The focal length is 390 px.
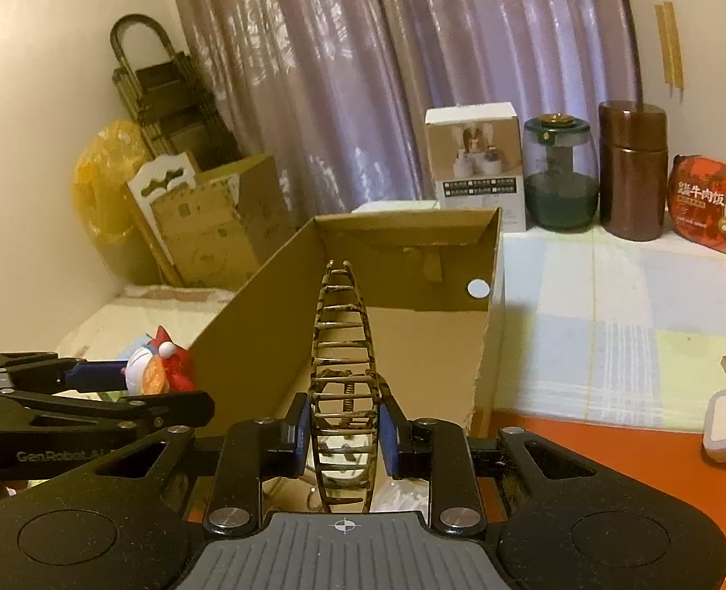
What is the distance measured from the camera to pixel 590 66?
102.0cm

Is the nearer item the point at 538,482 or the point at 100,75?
the point at 538,482

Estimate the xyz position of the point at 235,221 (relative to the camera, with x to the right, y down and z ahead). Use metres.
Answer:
(-0.380, -0.222, 1.119)

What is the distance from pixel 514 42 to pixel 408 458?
143.3 centimetres

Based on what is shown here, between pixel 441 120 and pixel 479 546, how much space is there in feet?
1.764

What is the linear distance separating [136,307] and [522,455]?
1510 millimetres

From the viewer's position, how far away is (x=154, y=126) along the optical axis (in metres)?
1.444

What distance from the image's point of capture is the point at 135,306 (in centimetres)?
131.5

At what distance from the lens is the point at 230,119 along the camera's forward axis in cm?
175.9

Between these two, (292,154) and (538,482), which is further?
(292,154)

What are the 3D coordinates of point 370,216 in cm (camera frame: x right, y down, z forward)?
(0.8, -8.4, 41.4)

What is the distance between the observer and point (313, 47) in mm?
1373

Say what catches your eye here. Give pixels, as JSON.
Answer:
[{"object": "hair clip", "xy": [342, 366]}]

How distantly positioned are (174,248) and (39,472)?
132.8cm

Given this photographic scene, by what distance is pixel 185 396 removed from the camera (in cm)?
17.2

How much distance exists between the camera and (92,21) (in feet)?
3.656

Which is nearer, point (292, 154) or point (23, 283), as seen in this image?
point (23, 283)

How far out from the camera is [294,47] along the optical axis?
54.61 inches
